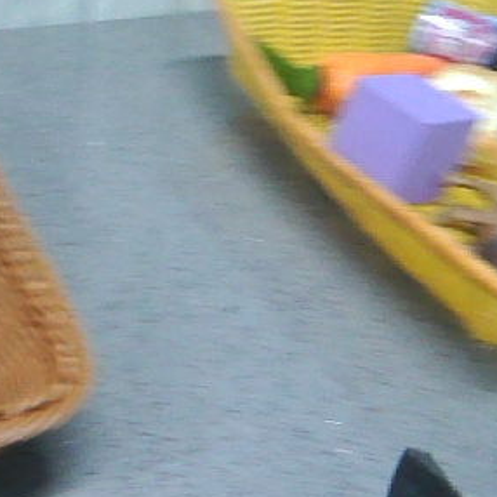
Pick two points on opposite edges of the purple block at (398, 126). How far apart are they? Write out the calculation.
Real size ≈ 7.9 cm
Opposite edges: (351, 94), (456, 166)
Size in pixels = √((456 − 351)² + (166 − 94)²) = 127 px
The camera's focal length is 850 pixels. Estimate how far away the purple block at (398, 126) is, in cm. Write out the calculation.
Depth = focal length × real size ÷ size in pixels = 850 × 7.9 ÷ 127 = 52.9 cm
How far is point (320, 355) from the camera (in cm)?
44.3
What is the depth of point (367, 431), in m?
0.405
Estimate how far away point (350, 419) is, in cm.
41.0
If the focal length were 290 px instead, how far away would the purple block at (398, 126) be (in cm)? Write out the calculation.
Depth = focal length × real size ÷ size in pixels = 290 × 7.9 ÷ 127 = 18.0 cm
